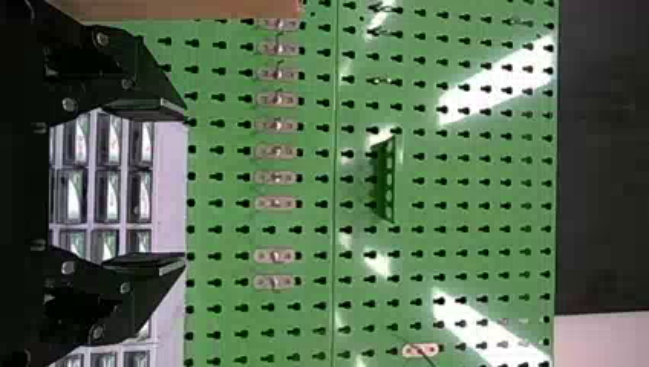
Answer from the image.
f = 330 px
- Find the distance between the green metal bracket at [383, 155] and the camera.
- 70.1 centimeters, roughly.
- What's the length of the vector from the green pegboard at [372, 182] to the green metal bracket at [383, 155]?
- 6.7 centimeters
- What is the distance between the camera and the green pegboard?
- Somewhere near 72.8 centimeters.
